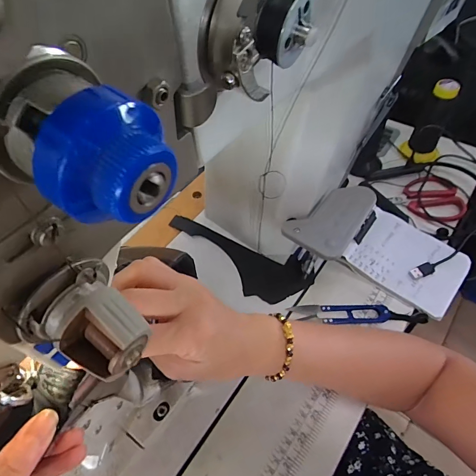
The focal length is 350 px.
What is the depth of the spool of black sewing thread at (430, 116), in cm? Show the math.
Opposite edges: (458, 82), (412, 162)
Physical span ≈ 13.8 cm
Span in the image = sqrt((458 - 412)^2 + (162 - 82)^2) = 92 px
Distance from the camera = focal length * physical span / span in the image = 350 * 13.8 / 92 = 52.5 cm
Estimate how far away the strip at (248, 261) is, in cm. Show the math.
Opposite edges: (170, 226), (314, 271)
Physical span ≈ 20.1 cm
Span in the image = sqrt((314 - 170)^2 + (271 - 226)^2) = 151 px
Distance from the camera = focal length * physical span / span in the image = 350 * 20.1 / 151 = 46.6 cm
